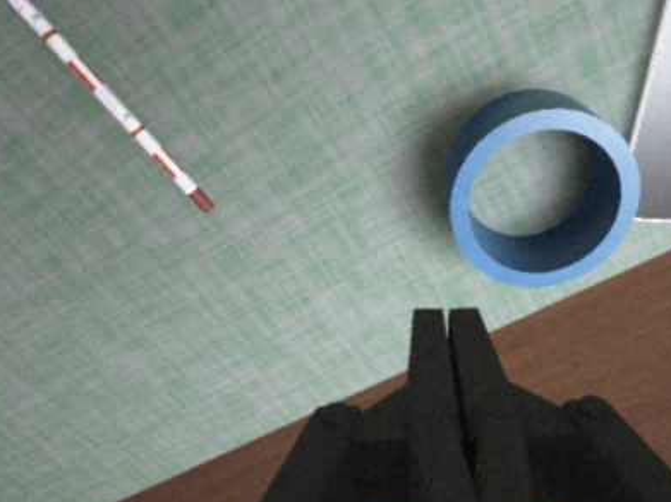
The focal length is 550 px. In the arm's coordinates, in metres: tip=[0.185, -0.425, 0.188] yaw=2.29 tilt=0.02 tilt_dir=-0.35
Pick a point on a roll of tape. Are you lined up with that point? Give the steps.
Roll of tape: pixel (574, 233)
Spot straight below the gripper: (422, 123)
Gap right in the picture: about 0.086 m
Gap up in the picture: about -0.057 m
Picture right, in the arm's axes = (cos(yaw), sin(yaw)) = (cos(2.29), sin(2.29)) = (-0.659, 0.752)
Picture up, in the arm's axes = (-sin(yaw), cos(yaw)) = (-0.752, -0.659)
Move = gap right * picture right + gap up * picture up = 0.086 * (-0.659, 0.752) + (-0.057) * (-0.752, -0.659) = (-0.014, 0.102) m
Target = tip + move = (0.185, -0.425) + (-0.014, 0.102) = (0.171, -0.323) m
Length of the move = sqrt((-0.014)^2 + 0.102^2) = 0.103 m
Lined up (within 0.02 m)? 0.103 >= 0.02, so no
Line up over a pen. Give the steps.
Pen: pixel (103, 93)
Spot straight below the gripper: (422, 123)
Gap right in the picture: about -0.163 m
Gap up in the picture: about 0.016 m
Picture right, in the arm's axes = (cos(yaw), sin(yaw)) = (cos(2.29), sin(2.29)) = (-0.659, 0.752)
Picture up, in the arm's axes = (-sin(yaw), cos(yaw)) = (-0.752, -0.659)
Move = gap right * picture right + gap up * picture up = -0.163 * (-0.659, 0.752) + 0.016 * (-0.752, -0.659) = (0.095, -0.133) m
Target = tip + move = (0.185, -0.425) + (0.095, -0.133) = (0.280, -0.558) m
Length of the move = sqrt(0.095^2 + (-0.133)^2) = 0.163 m
Lined up before moving (within 0.02 m)? 0.163 >= 0.02, so no
